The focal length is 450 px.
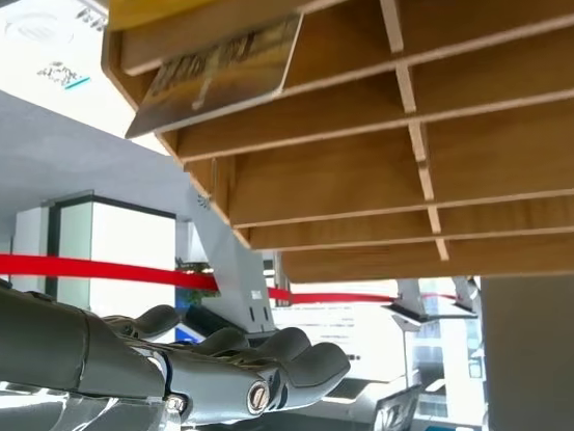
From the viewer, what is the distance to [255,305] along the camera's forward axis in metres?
1.499

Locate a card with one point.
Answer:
[217, 77]

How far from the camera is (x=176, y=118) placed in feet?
0.411

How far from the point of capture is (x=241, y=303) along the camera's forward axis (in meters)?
1.435

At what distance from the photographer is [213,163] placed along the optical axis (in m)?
0.230

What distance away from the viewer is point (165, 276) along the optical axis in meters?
1.341
